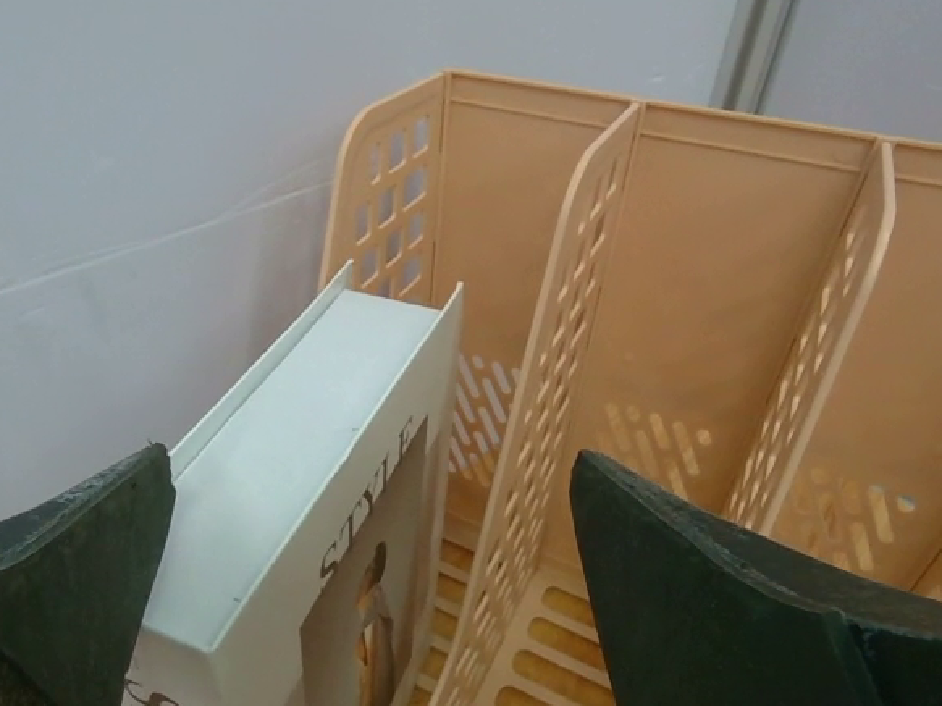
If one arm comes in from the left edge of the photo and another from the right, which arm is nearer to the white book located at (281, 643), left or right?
Left.
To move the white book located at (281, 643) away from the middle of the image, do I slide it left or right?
Left.
